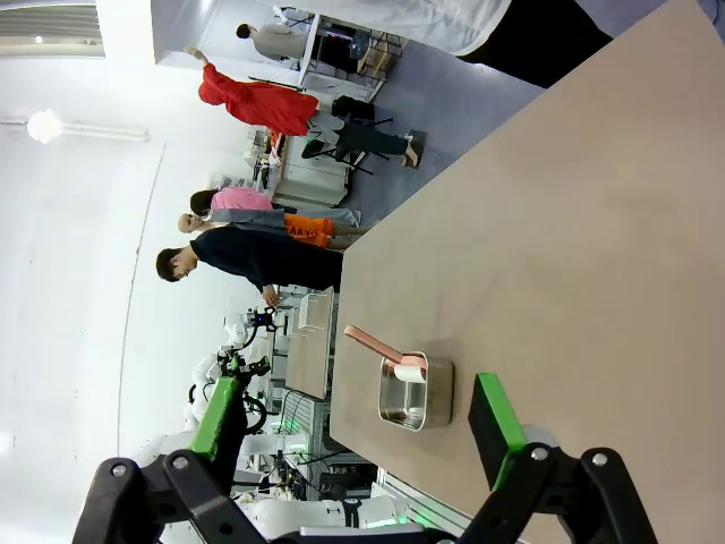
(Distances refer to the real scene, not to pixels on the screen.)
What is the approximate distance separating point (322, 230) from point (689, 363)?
10.241 ft

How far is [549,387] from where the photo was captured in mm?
440

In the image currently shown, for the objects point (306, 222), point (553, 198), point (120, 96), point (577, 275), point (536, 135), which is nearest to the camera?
point (577, 275)

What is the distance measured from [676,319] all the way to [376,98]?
13.958ft

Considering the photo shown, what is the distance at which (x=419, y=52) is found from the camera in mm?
3121

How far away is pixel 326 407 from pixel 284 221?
1676 millimetres

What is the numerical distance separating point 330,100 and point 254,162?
1.188 metres

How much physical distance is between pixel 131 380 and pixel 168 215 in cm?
189.1

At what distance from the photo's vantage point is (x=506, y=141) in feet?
1.921

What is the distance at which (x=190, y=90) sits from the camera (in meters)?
3.773

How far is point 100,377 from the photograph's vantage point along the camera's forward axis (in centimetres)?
376.8

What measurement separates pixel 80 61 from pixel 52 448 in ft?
13.641

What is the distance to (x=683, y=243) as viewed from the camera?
29.9 cm

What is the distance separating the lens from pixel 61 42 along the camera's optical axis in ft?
9.514

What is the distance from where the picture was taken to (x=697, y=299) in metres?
0.278

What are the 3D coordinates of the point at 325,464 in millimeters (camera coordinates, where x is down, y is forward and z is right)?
(969, 2019, -203)

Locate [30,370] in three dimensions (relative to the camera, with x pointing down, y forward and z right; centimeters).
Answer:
(99.8, 340.9, -370.8)

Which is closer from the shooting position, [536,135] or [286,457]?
[536,135]

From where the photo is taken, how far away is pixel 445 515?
802 millimetres

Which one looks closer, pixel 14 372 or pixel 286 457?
pixel 286 457

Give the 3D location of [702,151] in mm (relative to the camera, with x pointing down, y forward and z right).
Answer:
(-120, 277, 317)

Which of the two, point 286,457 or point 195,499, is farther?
point 286,457

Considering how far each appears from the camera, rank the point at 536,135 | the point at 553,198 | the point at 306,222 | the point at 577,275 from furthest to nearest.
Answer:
the point at 306,222
the point at 536,135
the point at 553,198
the point at 577,275
